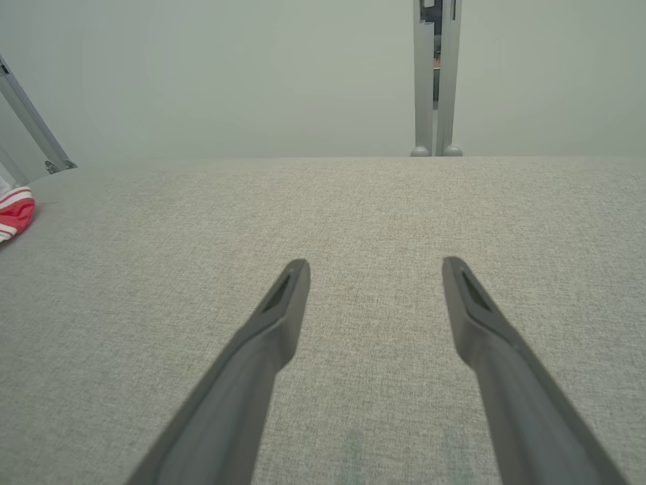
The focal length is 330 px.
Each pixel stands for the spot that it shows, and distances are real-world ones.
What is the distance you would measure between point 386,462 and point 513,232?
19.5 cm

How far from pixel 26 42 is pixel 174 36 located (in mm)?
385

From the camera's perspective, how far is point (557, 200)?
0.279 m

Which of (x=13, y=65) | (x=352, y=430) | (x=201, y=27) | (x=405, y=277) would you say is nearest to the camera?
(x=352, y=430)

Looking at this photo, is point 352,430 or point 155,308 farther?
point 155,308

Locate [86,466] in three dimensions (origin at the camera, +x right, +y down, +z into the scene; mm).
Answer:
(-128, 121, 189)

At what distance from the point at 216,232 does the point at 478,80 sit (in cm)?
54.8

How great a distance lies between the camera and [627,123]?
53.8 centimetres

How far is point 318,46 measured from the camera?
2.062ft

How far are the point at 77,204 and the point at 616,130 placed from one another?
0.872 m

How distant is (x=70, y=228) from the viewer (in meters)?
0.385

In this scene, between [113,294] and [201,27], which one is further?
[201,27]

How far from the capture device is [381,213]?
30.2 centimetres

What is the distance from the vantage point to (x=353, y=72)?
64.1cm

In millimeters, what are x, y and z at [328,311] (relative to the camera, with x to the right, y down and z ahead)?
(4, 47, 227)

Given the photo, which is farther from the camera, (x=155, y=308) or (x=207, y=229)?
(x=207, y=229)

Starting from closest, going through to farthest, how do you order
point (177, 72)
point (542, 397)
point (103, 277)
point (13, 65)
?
1. point (542, 397)
2. point (103, 277)
3. point (177, 72)
4. point (13, 65)

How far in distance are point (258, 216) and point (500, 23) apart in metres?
0.530

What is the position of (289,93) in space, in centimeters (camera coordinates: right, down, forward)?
(-6.9, -31.1, 70.2)

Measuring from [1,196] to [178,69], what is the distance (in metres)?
0.445

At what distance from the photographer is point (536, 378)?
0.202 ft

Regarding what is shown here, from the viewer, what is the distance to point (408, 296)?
0.731ft

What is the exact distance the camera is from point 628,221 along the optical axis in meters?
0.241
